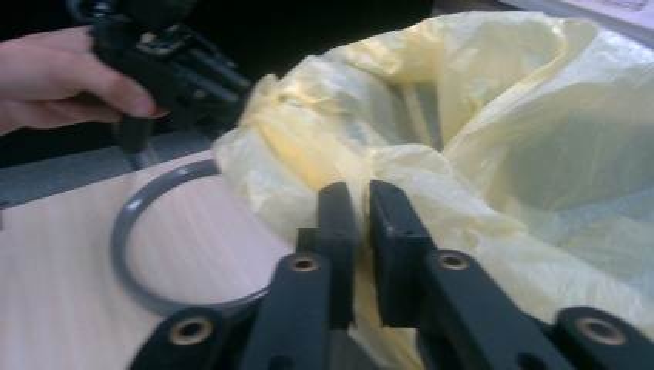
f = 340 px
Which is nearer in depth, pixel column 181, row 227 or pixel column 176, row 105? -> pixel column 176, row 105
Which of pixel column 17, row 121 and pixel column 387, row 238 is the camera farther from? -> pixel column 17, row 121
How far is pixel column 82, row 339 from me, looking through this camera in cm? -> 33.4 cm
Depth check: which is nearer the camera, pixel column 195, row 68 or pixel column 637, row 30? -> pixel column 195, row 68
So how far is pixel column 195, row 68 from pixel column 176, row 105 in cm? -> 3.9 cm
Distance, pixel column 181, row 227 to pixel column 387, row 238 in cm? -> 42.4 cm
